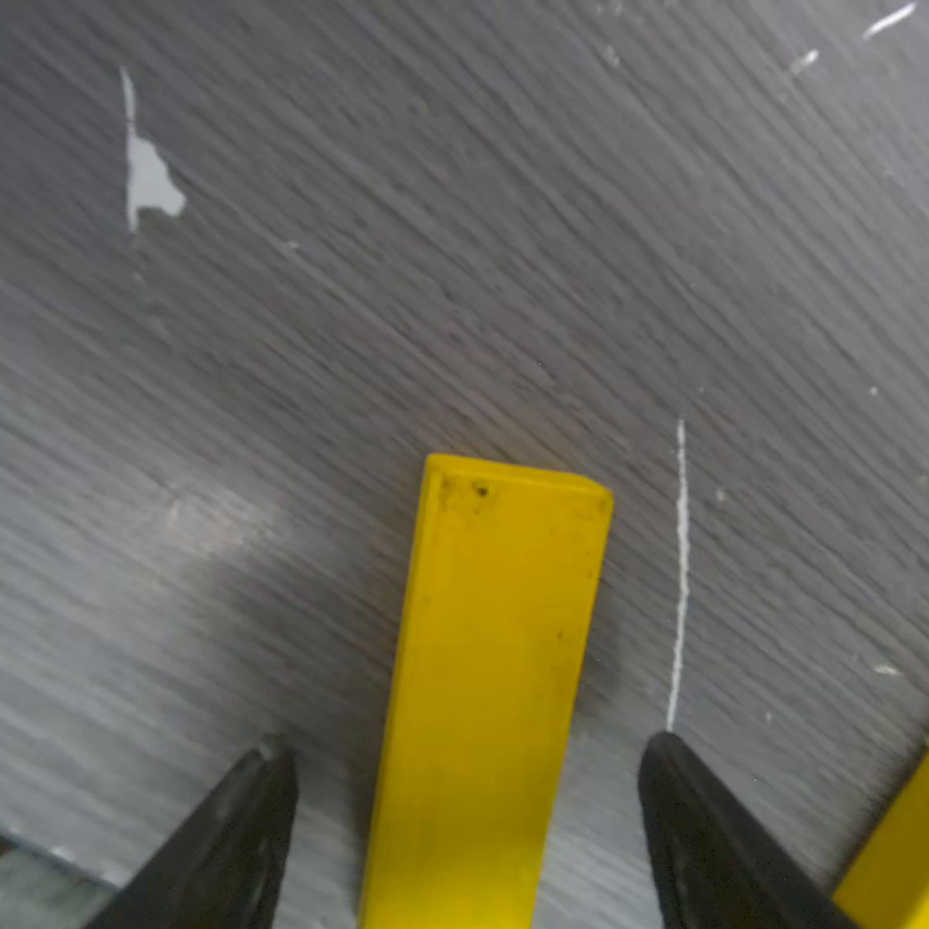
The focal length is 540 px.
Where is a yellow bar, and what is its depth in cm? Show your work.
Pixel: (510, 535)
Endpoints: (390, 705), (567, 734)
Span in pixels = √((567 - 390)² + (734 - 705)²) = 179 px
Real span ≈ 2.7 cm
Distance from the camera = focal length · real span / span in pixels = 540 · 2.7 / 179 = 8.1 cm
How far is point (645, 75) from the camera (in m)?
0.085
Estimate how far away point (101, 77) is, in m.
0.075
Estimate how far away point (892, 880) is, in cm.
11.0
